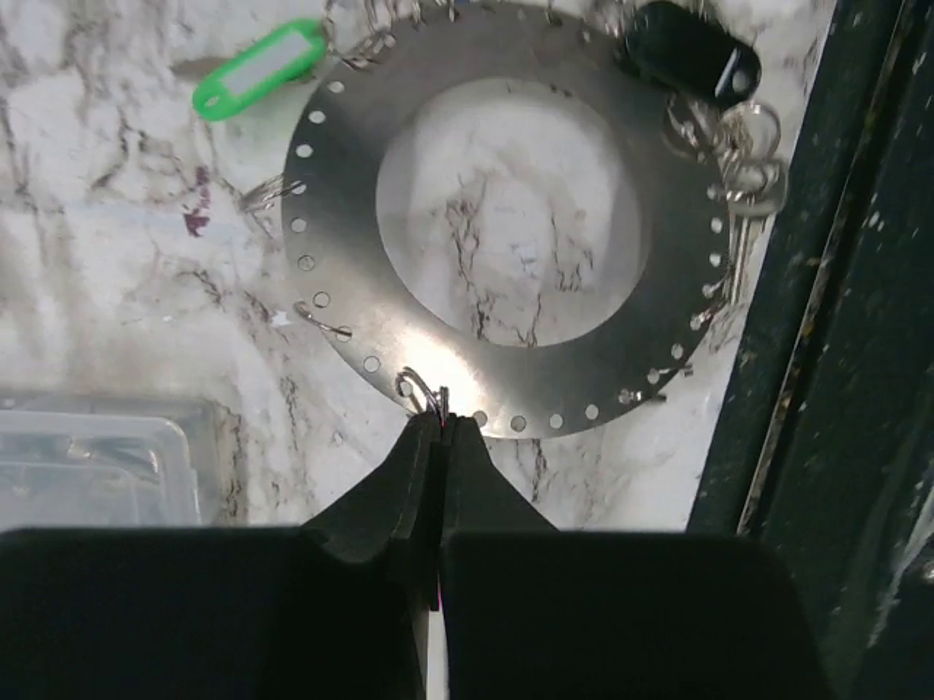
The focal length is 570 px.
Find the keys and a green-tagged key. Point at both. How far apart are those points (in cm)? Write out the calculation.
Keys: pixel (742, 158), depth ≈ 20.0 cm
Green-tagged key: pixel (260, 69), depth ≈ 18.1 cm
Offset across the image ≈ 16.4 cm
Depth offset = 20.0 - 18.1 = 1.9 cm
Straight-line distance = √(offset across the image² + depth offset²) = √(16.4² + 1.9²) = 16.5 cm
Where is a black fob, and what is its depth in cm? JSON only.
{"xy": [686, 51], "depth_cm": 18.2}
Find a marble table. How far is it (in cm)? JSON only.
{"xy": [88, 263], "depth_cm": 21.3}
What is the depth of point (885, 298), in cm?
21.5
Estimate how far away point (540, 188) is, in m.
0.20
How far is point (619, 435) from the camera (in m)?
0.23
